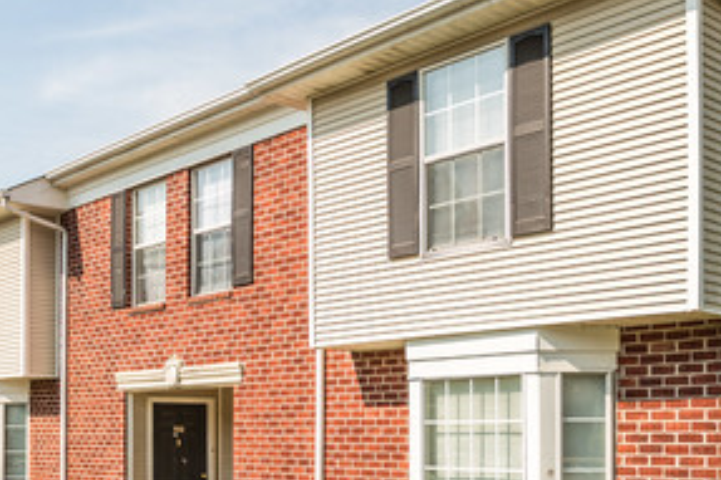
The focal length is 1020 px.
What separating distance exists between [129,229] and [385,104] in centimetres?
587

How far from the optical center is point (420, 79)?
30.2ft

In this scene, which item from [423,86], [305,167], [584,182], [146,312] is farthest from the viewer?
[146,312]

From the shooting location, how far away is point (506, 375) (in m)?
8.20

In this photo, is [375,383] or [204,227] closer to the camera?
[375,383]

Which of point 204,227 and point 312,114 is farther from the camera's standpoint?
point 204,227

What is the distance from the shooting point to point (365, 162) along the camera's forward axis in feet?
31.9

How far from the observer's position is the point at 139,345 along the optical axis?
13.7m

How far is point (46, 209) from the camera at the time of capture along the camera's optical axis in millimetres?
15639

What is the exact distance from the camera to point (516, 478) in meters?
8.09

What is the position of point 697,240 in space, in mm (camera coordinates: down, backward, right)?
(4, -6932, 2289)

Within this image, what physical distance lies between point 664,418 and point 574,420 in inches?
28.8

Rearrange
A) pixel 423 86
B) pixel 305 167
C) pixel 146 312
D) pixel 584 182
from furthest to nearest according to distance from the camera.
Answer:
pixel 146 312 > pixel 305 167 > pixel 423 86 > pixel 584 182

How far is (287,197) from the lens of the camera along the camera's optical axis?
37.8 ft

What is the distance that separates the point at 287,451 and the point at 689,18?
623 centimetres

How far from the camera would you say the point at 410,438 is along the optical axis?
9.08 meters

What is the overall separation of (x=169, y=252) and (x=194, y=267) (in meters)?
0.63

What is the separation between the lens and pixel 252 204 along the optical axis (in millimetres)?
12005

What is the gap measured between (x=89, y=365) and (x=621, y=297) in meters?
9.46

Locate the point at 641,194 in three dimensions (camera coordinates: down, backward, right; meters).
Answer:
(-0.32, -7.33, 2.01)

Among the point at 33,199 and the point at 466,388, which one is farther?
the point at 33,199

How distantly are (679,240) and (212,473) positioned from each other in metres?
9.28

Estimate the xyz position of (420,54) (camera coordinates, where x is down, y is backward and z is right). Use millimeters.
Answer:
(-1629, -9231, 538)
